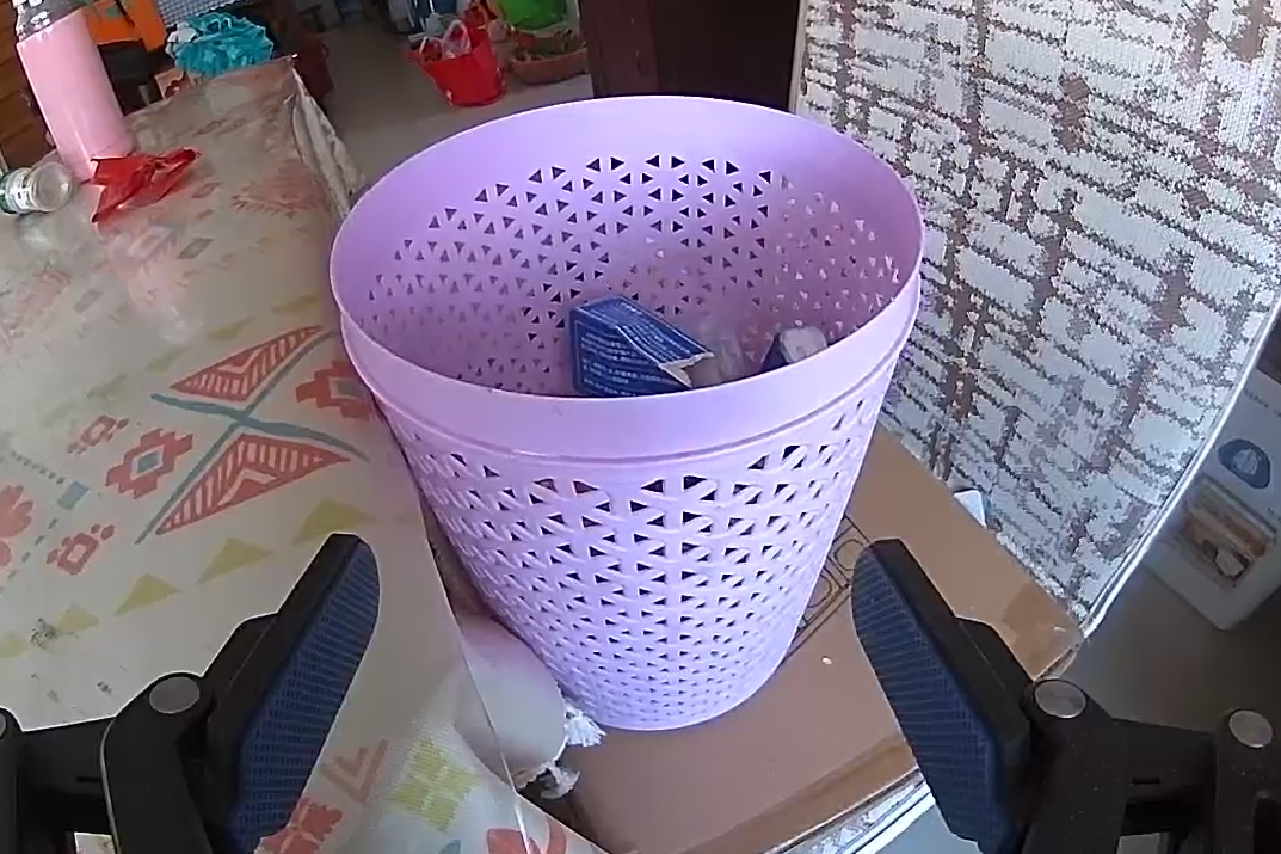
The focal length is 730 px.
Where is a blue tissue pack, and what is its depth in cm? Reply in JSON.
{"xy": [629, 350], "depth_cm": 33.4}
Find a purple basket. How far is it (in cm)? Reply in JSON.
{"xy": [650, 539], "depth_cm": 21.0}
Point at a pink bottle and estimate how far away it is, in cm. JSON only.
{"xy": [60, 60], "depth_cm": 44.1}
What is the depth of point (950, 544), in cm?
41.3
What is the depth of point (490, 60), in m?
2.62
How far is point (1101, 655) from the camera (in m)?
0.78
